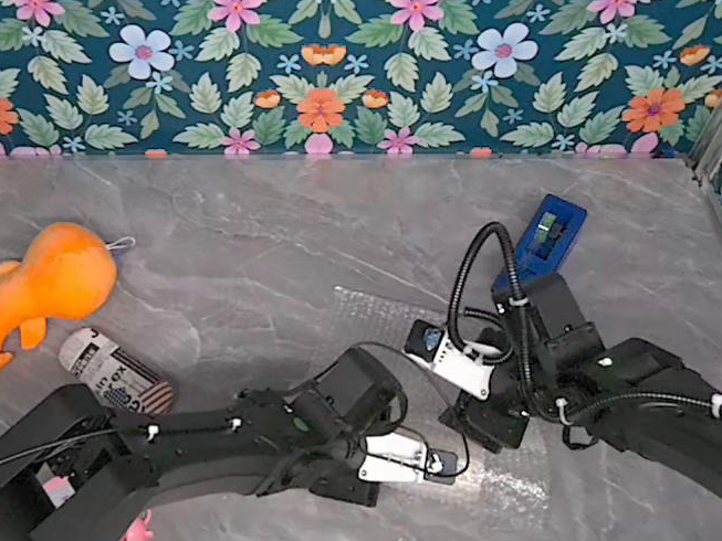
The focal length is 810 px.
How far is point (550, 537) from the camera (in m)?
0.88
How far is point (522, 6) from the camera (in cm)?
107.1
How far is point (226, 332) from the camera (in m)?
1.04
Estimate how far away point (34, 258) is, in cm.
101.3
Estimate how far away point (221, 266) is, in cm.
110.9
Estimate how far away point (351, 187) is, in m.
1.20
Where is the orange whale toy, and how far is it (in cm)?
(69, 273), 100.5 cm
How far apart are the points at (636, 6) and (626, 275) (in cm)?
35.8
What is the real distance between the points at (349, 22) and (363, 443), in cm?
56.5
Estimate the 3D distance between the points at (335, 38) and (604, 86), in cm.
40.1
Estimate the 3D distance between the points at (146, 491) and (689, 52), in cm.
100.0
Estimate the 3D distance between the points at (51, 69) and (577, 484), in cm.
86.7
